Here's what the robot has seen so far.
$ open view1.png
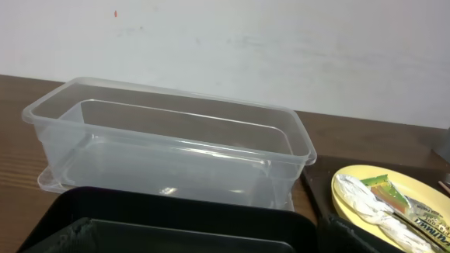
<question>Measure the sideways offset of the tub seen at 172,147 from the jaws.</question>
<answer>3.3 centimetres left, roughly.</answer>
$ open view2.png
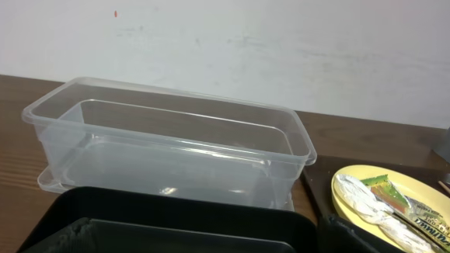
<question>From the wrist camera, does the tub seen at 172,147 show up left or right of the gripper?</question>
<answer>Left, as far as I can tell.</answer>
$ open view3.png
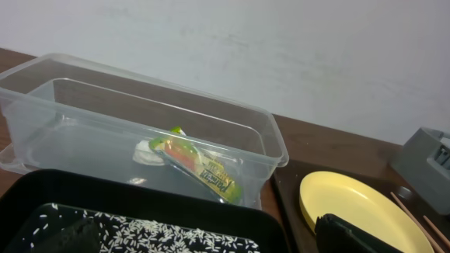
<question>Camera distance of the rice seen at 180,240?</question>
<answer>About 26.9 centimetres from the camera.</answer>
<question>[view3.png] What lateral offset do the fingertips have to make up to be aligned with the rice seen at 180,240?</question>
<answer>2.6 centimetres left to line up with the rice seen at 180,240.</answer>
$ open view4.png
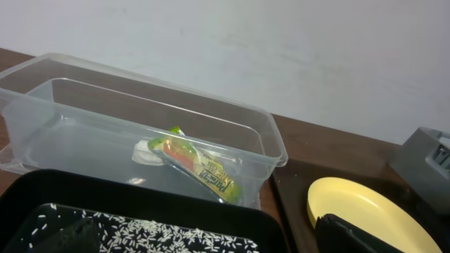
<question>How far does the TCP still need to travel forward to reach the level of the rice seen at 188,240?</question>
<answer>12.5 centimetres from the fingertips.</answer>
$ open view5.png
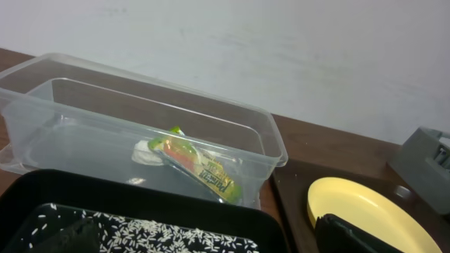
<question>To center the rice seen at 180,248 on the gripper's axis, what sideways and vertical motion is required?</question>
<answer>Correction is 2.5 centimetres left and 14.4 centimetres down.</answer>
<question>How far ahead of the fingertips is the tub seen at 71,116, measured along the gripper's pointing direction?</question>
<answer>I'd say 15.4 centimetres.</answer>
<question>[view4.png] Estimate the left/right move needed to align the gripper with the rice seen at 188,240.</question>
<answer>1.8 centimetres left, approximately.</answer>
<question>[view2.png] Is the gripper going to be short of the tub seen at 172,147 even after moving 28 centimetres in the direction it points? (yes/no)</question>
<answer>No</answer>
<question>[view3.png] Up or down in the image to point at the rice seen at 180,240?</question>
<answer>Nudge it down.</answer>
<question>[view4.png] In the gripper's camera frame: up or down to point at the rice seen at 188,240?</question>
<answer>Move down in the image.</answer>
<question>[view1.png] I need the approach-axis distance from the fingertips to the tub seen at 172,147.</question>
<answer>15.9 centimetres along the approach axis.</answer>
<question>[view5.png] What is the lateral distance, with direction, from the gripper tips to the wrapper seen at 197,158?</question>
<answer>My estimate is 0.9 centimetres left.</answer>
